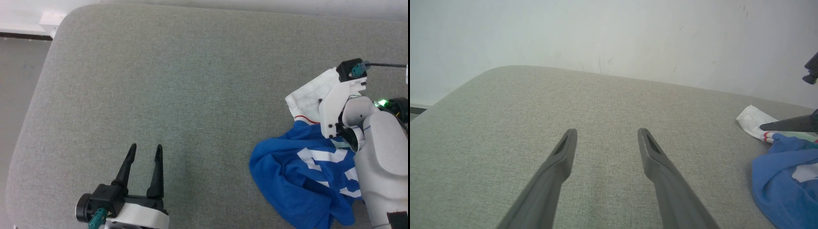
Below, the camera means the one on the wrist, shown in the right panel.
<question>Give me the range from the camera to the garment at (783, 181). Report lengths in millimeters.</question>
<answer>157mm</answer>
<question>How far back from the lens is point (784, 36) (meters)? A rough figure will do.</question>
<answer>0.46m</answer>
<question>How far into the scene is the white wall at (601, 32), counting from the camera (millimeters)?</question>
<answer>484mm</answer>
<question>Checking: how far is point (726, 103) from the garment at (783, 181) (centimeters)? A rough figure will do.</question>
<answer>23cm</answer>
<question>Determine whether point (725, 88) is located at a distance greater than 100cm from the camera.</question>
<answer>no</answer>
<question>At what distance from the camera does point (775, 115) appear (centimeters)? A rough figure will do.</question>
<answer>33cm</answer>
